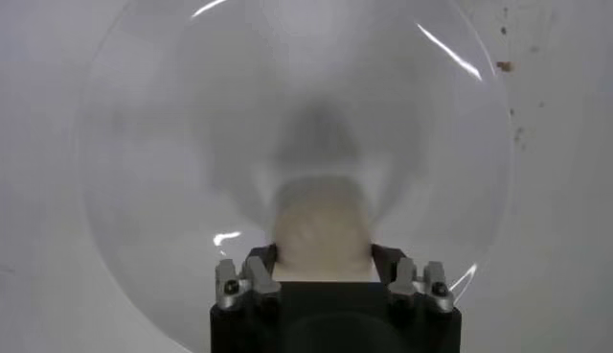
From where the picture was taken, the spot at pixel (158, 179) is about 9.2 inches away.
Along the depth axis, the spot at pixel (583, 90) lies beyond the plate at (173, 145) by 1.4 inches.
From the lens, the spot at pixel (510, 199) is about 10.5 inches away.
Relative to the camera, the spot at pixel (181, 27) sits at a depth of 8.6 inches.
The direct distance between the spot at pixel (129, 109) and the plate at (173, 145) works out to 1.5 inches.
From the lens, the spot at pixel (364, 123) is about 9.8 inches away.
